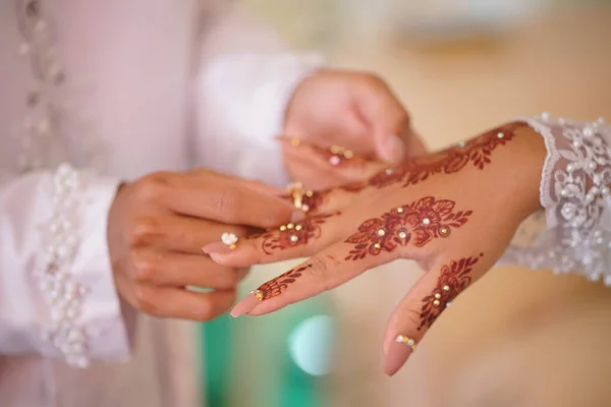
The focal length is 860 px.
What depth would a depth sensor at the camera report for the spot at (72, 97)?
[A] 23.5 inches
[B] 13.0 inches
A

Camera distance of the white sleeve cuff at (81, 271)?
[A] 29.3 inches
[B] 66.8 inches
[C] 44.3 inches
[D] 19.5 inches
D

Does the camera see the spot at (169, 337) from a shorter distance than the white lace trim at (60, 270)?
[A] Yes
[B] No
B

